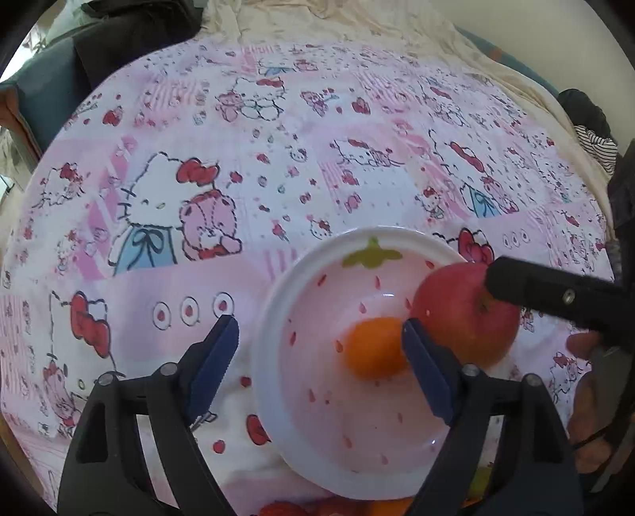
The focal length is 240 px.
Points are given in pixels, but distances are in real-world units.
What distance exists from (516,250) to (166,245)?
32.7 cm

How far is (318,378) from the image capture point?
0.145m

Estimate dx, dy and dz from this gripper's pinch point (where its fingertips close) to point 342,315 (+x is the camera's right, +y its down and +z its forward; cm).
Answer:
(1.7, 0.8, 3.7)

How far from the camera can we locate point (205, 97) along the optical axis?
0.800 ft

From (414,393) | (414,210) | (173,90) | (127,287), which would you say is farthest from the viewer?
(173,90)

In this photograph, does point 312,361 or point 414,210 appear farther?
point 414,210

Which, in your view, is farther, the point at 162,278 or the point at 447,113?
the point at 447,113

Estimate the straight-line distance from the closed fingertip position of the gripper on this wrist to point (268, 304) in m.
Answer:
0.032

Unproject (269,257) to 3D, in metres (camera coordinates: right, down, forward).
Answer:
(-0.033, 0.001, 0.162)

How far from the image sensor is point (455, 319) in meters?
0.117

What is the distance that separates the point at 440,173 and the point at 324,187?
13.3 cm

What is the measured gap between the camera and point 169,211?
0.516 feet

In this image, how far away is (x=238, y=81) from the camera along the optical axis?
282mm

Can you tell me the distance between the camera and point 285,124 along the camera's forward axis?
0.241 metres

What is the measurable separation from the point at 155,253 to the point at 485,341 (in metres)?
0.214

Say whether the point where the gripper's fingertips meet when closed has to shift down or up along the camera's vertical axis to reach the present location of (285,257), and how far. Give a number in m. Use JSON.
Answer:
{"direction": "up", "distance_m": 0.033}

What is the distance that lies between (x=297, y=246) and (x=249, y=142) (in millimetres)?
126

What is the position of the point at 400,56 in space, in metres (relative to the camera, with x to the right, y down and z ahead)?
(0.246, -0.598, 0.523)

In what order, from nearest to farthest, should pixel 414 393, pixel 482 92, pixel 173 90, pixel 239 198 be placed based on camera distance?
pixel 414 393 → pixel 239 198 → pixel 173 90 → pixel 482 92

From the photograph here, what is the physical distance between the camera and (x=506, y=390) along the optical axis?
5.3 cm

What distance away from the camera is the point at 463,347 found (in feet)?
0.368

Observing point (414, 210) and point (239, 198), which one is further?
point (414, 210)

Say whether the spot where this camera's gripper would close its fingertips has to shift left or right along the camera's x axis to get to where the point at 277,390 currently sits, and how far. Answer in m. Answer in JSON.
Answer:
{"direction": "left", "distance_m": 0.024}

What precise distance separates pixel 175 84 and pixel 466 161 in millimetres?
419

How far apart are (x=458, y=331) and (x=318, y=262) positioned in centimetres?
9.9

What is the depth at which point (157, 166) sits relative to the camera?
18.5 cm

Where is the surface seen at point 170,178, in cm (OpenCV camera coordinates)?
(-13.3, -6.9, 18.3)
